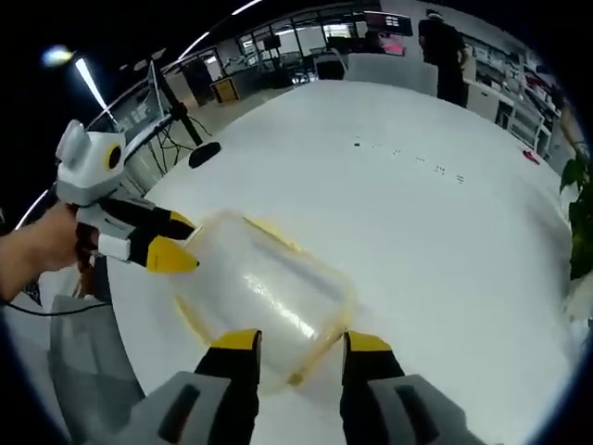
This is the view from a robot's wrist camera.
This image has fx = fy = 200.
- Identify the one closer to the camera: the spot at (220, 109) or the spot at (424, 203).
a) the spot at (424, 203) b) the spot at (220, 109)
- a
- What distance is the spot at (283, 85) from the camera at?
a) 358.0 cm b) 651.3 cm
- a
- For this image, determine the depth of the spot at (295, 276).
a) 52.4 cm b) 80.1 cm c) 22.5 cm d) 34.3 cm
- c
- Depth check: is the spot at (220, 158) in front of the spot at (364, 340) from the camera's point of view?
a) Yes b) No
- b
